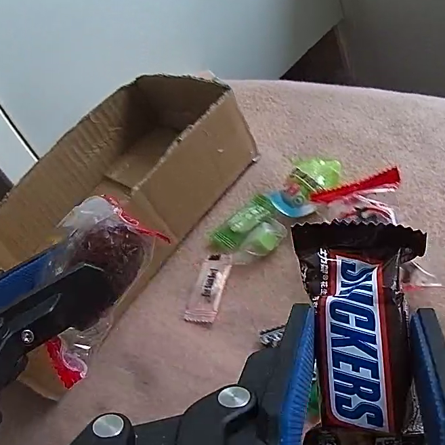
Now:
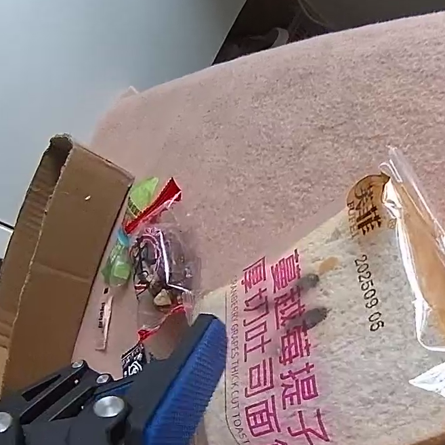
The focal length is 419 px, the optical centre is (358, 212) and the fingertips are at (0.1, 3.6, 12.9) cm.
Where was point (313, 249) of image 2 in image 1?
out of view
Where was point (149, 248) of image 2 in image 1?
[378, 220]
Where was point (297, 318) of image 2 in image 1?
out of view
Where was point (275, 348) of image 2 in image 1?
out of view
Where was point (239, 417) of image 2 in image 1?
out of view
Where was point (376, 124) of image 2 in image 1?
out of view
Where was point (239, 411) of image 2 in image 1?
out of view
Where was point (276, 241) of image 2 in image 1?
out of view
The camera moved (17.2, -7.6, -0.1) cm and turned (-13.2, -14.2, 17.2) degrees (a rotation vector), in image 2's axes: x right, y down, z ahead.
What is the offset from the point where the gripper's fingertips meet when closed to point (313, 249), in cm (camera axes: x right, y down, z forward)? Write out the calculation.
Match in image 1: out of view, so can't triangulate
Estimated depth ≈ 12.7 cm
Right of the camera = (x − centre x) × depth ÷ focal length = (313 − 358) × 12.7 ÷ 419 = -1.4 cm
Down from the camera = (y − centre y) × depth ÷ focal length = (249 − 212) × 12.7 ÷ 419 = 1.1 cm
From the fingertips = (right, down, depth) − fingertips = (-1.4, 1.1, 12.7) − (0.1, 3.6, 12.9) = (-1.5, -2.5, -0.2) cm
Between the fingers? no
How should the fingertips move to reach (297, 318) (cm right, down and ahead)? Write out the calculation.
Match in image 1: out of view, so can't triangulate
Estimated depth ≈ 11.8 cm
Right of the camera = (x − centre x) × depth ÷ focal length = (297 − 358) × 11.8 ÷ 419 = -1.7 cm
Down from the camera = (y − centre y) × depth ÷ focal length = (318 − 212) × 11.8 ÷ 419 = 3.0 cm
From the fingertips = (right, down, depth) − fingertips = (-1.7, 3.0, 11.8) − (0.1, 3.6, 12.9) = (-1.8, -0.6, -1.1) cm
Between the fingers? yes
